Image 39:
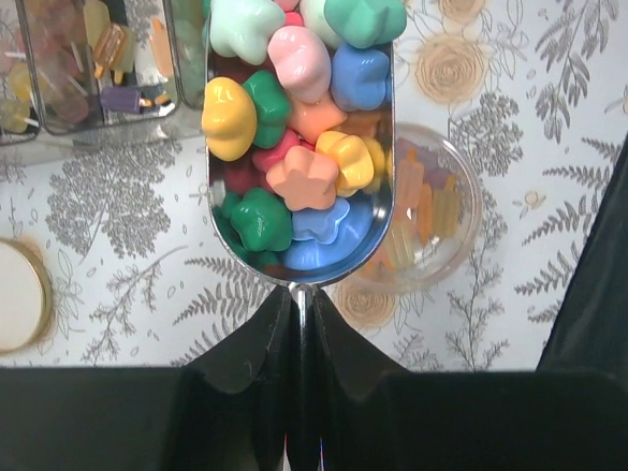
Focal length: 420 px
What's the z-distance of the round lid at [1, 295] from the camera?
Looks like 294 mm.
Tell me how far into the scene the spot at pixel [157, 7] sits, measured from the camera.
It's about 268 mm away.
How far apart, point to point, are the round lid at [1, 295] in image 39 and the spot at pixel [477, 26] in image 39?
It's about 364 mm.
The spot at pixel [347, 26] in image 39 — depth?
About 119 mm from the camera.
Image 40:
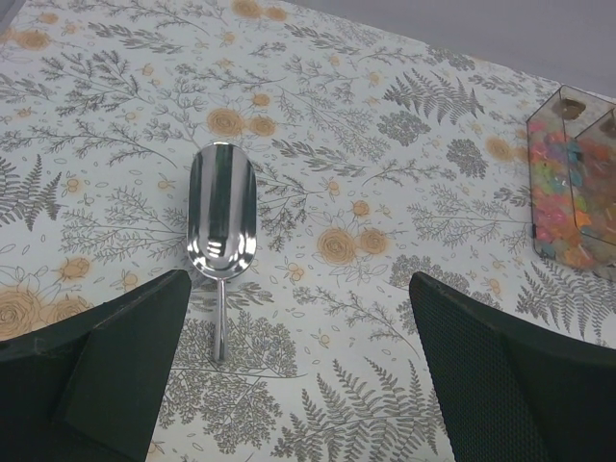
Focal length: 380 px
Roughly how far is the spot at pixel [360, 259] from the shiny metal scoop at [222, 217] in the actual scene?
Somewhere around 148 mm.
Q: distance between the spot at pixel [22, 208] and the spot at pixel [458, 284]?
418 mm or so.
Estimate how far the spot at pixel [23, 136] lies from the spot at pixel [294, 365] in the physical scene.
It comes to 328 mm.
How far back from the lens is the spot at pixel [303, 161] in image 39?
Depth: 124 mm.
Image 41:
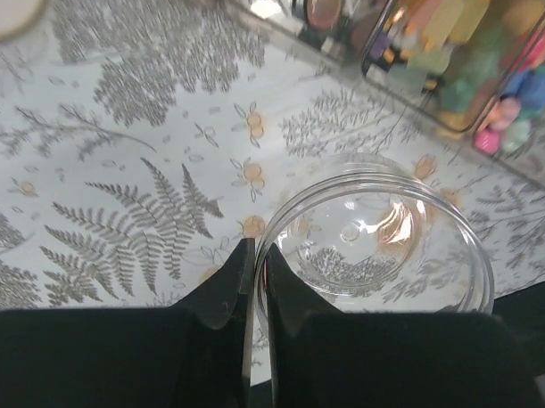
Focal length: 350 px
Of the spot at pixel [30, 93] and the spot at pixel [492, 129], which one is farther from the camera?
The spot at pixel [492, 129].
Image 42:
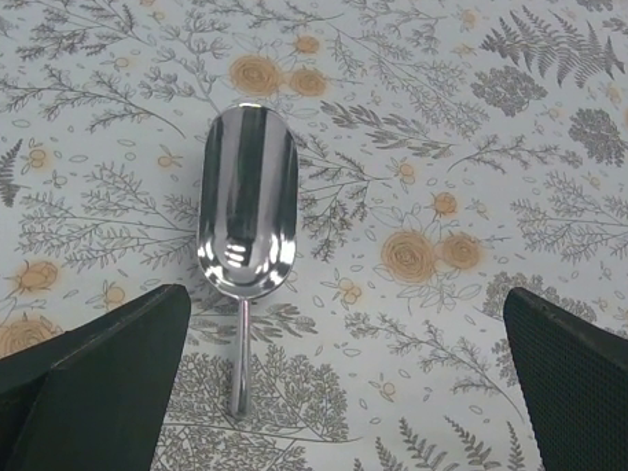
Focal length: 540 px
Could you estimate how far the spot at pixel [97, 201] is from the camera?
The spot at pixel [97, 201] sits about 350 mm away.
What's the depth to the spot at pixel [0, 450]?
I'd estimate 74 mm.
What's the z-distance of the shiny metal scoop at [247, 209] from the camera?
Looks like 308 mm.
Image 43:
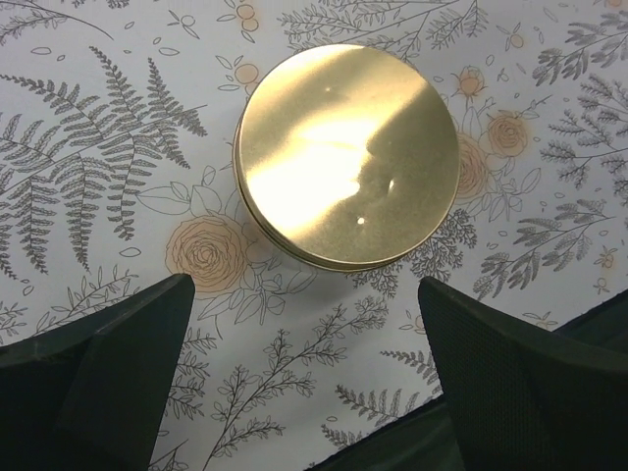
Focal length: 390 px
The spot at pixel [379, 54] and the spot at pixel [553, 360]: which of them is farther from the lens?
The spot at pixel [379, 54] is more distant.
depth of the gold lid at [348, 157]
It's roughly 134 mm from the lens.
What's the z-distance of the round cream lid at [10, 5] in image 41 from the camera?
Around 196 mm.
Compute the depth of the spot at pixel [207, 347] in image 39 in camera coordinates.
Close to 281 mm.
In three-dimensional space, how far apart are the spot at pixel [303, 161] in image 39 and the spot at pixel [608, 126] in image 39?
They're about 217 mm apart.
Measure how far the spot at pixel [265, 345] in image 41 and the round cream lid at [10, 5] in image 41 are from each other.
They're about 305 mm apart.
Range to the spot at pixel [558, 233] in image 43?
Maybe 228 mm.
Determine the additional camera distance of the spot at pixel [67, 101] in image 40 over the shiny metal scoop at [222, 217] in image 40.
Around 73 mm deeper.
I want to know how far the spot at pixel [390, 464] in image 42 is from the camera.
About 313 mm from the camera.
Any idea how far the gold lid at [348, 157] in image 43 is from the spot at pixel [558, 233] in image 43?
Close to 167 mm.
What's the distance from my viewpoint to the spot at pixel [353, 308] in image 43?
The spot at pixel [353, 308] in image 43 sits about 198 mm away.
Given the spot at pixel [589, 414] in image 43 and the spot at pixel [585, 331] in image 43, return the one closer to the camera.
The spot at pixel [589, 414] in image 43 is closest.
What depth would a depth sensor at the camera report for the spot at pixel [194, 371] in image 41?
Maybe 48 mm.
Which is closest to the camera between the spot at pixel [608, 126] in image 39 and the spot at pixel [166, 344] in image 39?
Should be the spot at pixel [608, 126] in image 39.
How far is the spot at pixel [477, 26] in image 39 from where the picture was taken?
It's 250 mm away.
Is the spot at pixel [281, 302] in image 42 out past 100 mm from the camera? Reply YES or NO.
YES
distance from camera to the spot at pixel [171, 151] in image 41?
Somewhere near 241 mm.
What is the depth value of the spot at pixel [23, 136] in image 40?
I'd say 351 mm.
